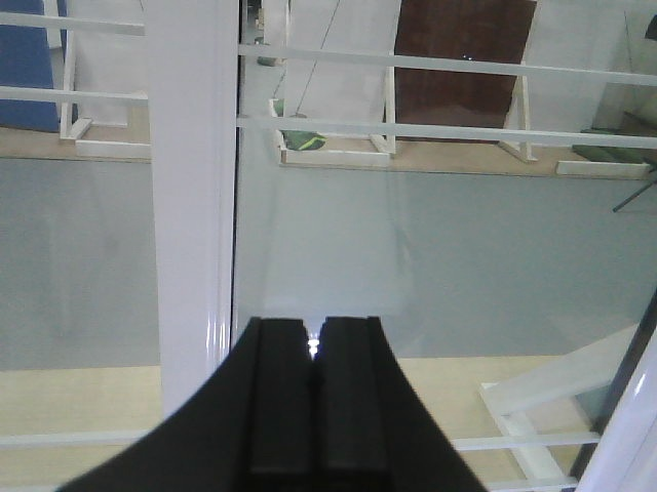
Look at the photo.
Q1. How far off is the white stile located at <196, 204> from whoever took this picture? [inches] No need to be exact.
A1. 20 inches

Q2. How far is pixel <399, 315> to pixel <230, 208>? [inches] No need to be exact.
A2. 11 inches

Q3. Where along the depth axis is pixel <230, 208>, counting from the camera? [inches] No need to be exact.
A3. 20 inches

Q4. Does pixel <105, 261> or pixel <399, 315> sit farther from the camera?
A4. Pixel <399, 315>

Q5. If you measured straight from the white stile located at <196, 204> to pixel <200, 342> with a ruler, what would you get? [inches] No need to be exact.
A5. 7 inches

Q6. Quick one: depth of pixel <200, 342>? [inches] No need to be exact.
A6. 23 inches

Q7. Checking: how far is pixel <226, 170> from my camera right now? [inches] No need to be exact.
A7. 19 inches

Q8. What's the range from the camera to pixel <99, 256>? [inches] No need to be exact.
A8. 22 inches

